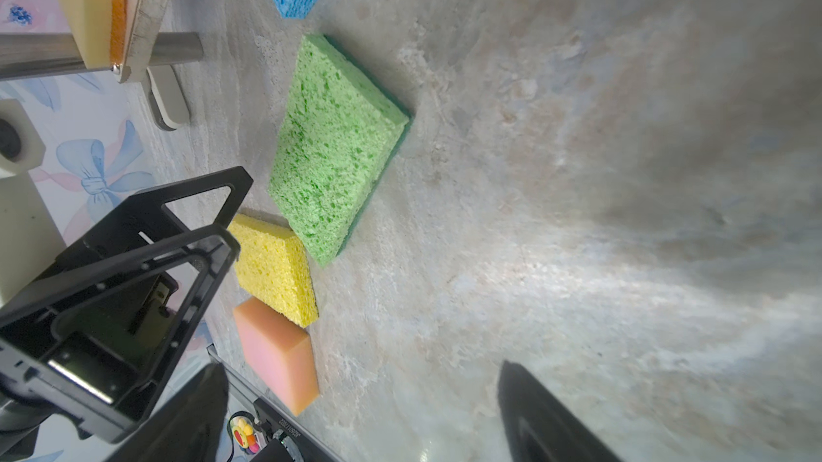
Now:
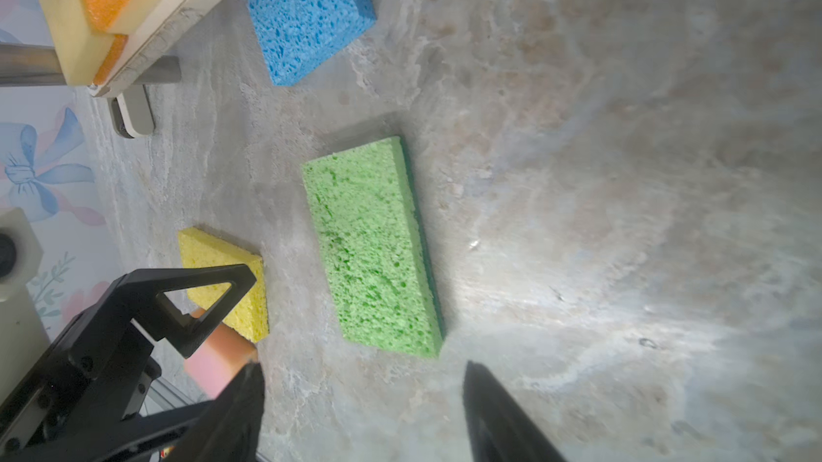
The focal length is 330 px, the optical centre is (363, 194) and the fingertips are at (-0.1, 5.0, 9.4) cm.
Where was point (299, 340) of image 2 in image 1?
[350, 321]
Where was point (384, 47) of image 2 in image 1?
out of view
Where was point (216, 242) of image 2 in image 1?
[256, 223]
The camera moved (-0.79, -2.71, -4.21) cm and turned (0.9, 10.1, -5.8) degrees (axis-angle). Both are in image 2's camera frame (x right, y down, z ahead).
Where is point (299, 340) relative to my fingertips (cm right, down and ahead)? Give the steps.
In image 1: (350, 321)
Lens distortion: small
Without the rotation = (350, 321) rotated by (-0.9, -10.1, 5.8) degrees = (277, 325)
Parallax in x = 277 - 299 = -22 px
Pixels from centre = 277 - 363 = -86 px
Depth = (focal length × move right - pixels from centre × move ahead) / parallax = (330 × (-0.79) - (-86) × (-4.21)) / (-22) = (-260.7 - 362.06) / (-22) = -622.76 / (-22) = 28.3 cm
Right of the camera ≈ -5.4 cm
Down from the camera ≈ 11.7 cm
From the fingertips = (right, down, depth) - fingertips = (-5.4, 11.7, 28.3) - (-0.1, 5.0, 9.4) = (-5.3, 6.7, 18.9) cm
Between the fingers? no
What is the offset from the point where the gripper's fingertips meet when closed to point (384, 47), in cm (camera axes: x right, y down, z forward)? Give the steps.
In image 1: out of view, so can't triangulate
Depth ≈ 17.9 cm
Right of the camera ≈ 1.2 cm
Down from the camera ≈ -7.5 cm
From the fingertips = (right, down, depth) - fingertips = (1.2, -7.5, 17.9) - (-0.1, 5.0, 9.4) = (1.3, -12.5, 8.5) cm
Between the fingers? no
